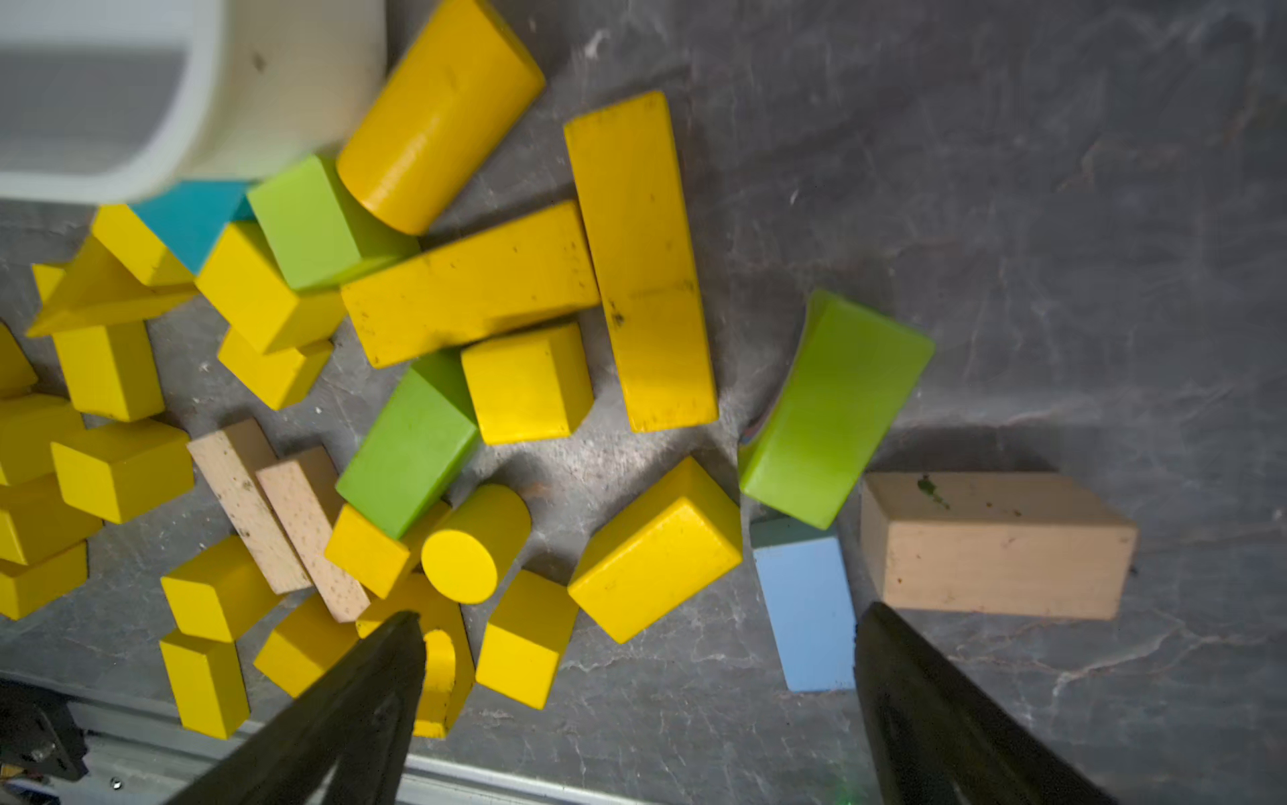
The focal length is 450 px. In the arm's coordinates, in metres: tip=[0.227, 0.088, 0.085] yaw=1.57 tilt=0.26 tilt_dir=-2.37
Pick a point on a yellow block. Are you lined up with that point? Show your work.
Yellow block: pixel (654, 551)
Spot straight below the gripper: (665, 512)
Gap right in the image ≈ -0.003 m
Gap up in the image ≈ -0.013 m
Image right, in the arm's axes = (cos(yaw), sin(yaw)) = (cos(1.57), sin(1.57)) = (0.001, 1.000)
Image up, in the arm's axes = (-sin(yaw), cos(yaw)) = (-1.000, 0.001)
Move = gap right × image right + gap up × image up = -0.003 × (0.001, 1.000) + (-0.013) × (-1.000, 0.001) = (0.013, -0.003) m
Target = tip + move = (0.227, 0.088) + (0.013, -0.003) = (0.240, 0.085) m
Distance to move = √(0.013² + (-0.003)²) = 0.013 m
Lined up (within 0.02 m)? 0.013 < 0.02, so yes
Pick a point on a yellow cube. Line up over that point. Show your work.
Yellow cube: pixel (523, 640)
Spot straight below the gripper: (665, 512)
Gap right in the image ≈ -0.053 m
Gap up in the image ≈ -0.057 m
Image right, in the arm's axes = (cos(yaw), sin(yaw)) = (cos(1.57), sin(1.57)) = (0.001, 1.000)
Image up, in the arm's axes = (-sin(yaw), cos(yaw)) = (-1.000, 0.001)
Move = gap right × image right + gap up × image up = -0.053 × (0.001, 1.000) + (-0.057) × (-1.000, 0.001) = (0.057, -0.053) m
Target = tip + move = (0.227, 0.088) + (0.057, -0.053) = (0.284, 0.035) m
Distance to move = √(0.057² + (-0.053)²) = 0.078 m
Lined up before moving (within 0.02 m)? 0.078 ≥ 0.02, so no
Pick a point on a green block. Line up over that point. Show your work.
Green block: pixel (836, 412)
Spot straight below the gripper: (665, 512)
Gap right in the image ≈ 0.046 m
Gap up in the image ≈ 0.036 m
Image right, in the arm's axes = (cos(yaw), sin(yaw)) = (cos(1.57), sin(1.57)) = (0.001, 1.000)
Image up, in the arm's axes = (-sin(yaw), cos(yaw)) = (-1.000, 0.001)
Move = gap right × image right + gap up × image up = 0.046 × (0.001, 1.000) + 0.036 × (-1.000, 0.001) = (-0.036, 0.046) m
Target = tip + move = (0.227, 0.088) + (-0.036, 0.046) = (0.191, 0.134) m
Distance to move = √((-0.036)² + 0.046²) = 0.058 m
Lined up before moving (within 0.02 m)? 0.058 ≥ 0.02, so no
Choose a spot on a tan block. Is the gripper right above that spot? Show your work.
Tan block: pixel (997, 543)
Spot straight below the gripper: (665, 512)
Gap right in the image ≈ 0.093 m
Gap up in the image ≈ 0.003 m
Image right, in the arm's axes = (cos(yaw), sin(yaw)) = (cos(1.57), sin(1.57)) = (0.001, 1.000)
Image up, in the arm's axes = (-sin(yaw), cos(yaw)) = (-1.000, 0.001)
Move = gap right × image right + gap up × image up = 0.093 × (0.001, 1.000) + 0.003 × (-1.000, 0.001) = (-0.003, 0.093) m
Target = tip + move = (0.227, 0.088) + (-0.003, 0.093) = (0.224, 0.181) m
Distance to move = √((-0.003)² + 0.093²) = 0.093 m
Lined up (within 0.02 m)? 0.093 ≥ 0.02, so no
